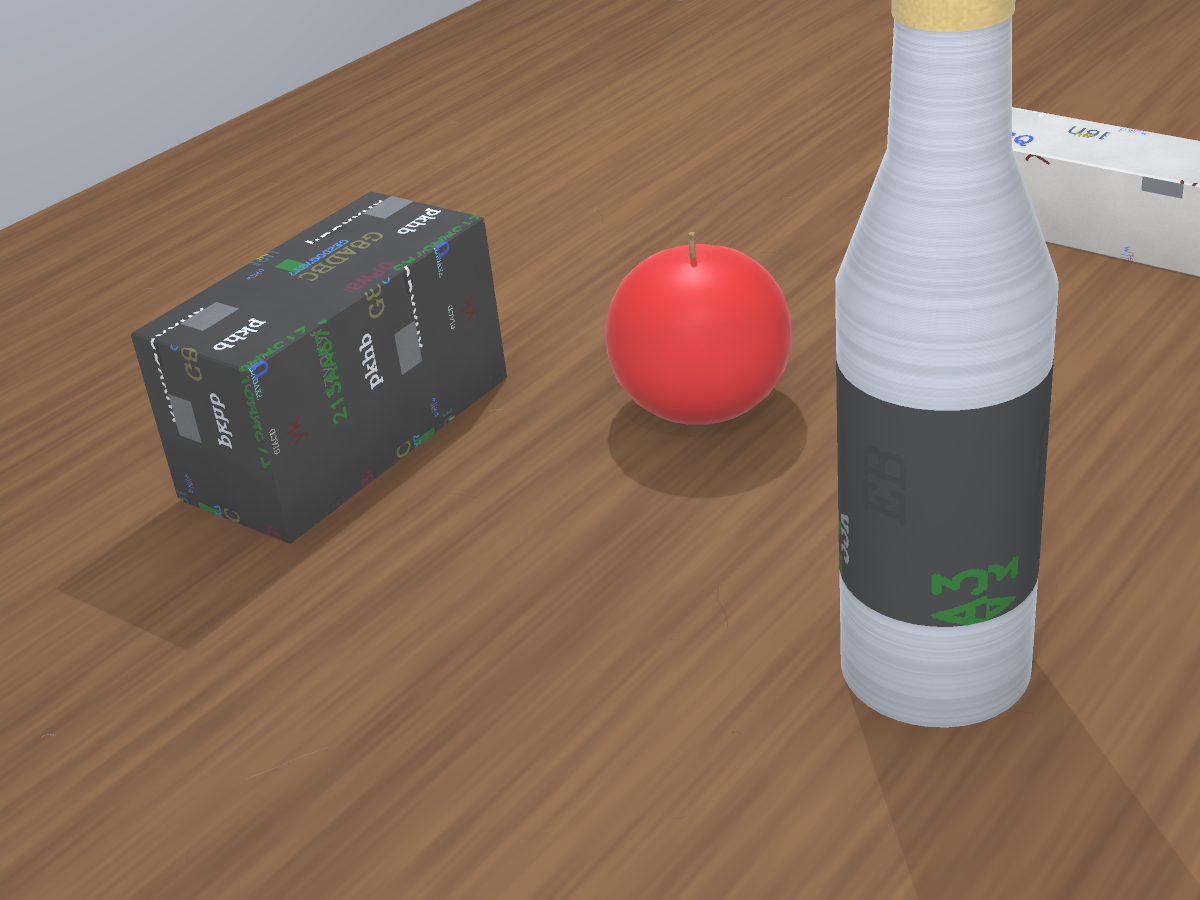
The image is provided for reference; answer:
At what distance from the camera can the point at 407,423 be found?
0.649 meters

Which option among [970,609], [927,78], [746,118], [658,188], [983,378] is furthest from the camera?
[746,118]

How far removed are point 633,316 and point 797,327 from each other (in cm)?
11.6

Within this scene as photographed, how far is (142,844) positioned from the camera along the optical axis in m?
0.490

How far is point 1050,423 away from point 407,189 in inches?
15.30

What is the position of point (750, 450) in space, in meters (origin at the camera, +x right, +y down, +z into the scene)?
(0.058, 0.000, 0.635)

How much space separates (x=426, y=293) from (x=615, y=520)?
119mm

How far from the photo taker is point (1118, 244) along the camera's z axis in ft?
2.399

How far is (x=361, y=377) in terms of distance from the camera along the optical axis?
0.619 metres

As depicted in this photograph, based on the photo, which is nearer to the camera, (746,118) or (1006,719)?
(1006,719)

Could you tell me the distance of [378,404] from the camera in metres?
0.632

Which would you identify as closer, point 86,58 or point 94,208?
point 94,208

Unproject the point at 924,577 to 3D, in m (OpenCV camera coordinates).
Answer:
(0.093, 0.037, 0.469)

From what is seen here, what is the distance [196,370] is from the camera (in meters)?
0.587

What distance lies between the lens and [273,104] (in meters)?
0.995

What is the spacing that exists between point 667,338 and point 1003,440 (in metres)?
0.192

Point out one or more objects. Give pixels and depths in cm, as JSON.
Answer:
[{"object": "box", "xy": [323, 361], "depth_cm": 59.9}]

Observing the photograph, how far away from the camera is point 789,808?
47.8cm
